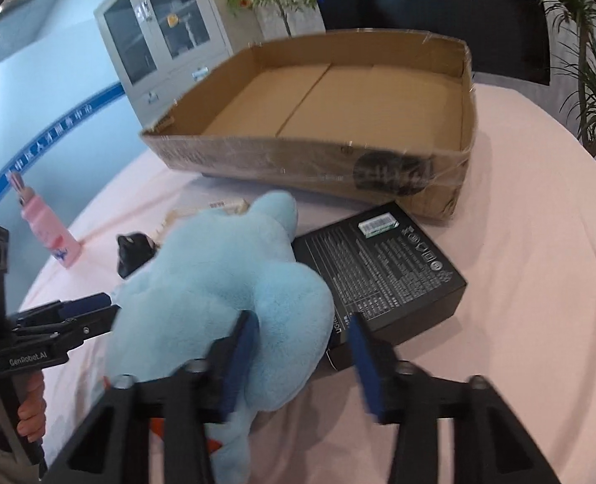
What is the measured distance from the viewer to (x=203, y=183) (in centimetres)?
46.4

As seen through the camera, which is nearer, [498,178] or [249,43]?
[498,178]

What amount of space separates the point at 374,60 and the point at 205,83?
310 millimetres

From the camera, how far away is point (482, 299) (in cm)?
18.4

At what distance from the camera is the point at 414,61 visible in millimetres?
342

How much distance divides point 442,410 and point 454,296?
0.365 feet

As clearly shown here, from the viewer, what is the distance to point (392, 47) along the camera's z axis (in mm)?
339

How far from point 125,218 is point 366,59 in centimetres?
59.4

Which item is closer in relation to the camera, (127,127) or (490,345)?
(490,345)

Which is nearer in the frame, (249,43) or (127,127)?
(249,43)

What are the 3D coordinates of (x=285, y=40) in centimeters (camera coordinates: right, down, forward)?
(-2.3, -39.3, 38.8)

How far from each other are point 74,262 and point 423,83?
2.588 feet

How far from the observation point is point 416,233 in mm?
187

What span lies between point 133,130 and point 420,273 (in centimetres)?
178.8

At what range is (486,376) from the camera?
0.139m

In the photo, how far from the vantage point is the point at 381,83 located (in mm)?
352

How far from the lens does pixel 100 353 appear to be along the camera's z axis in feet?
0.797

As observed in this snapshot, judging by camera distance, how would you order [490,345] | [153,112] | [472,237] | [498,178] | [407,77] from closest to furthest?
1. [490,345]
2. [472,237]
3. [498,178]
4. [407,77]
5. [153,112]

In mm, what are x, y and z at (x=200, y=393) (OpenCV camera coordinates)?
(-29, 46, 64)

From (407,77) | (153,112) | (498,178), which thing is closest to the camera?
(498,178)

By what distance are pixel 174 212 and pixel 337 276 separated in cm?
35.4

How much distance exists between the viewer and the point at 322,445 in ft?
0.468

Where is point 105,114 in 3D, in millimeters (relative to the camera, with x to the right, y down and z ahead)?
(-1153, -786, 1091)
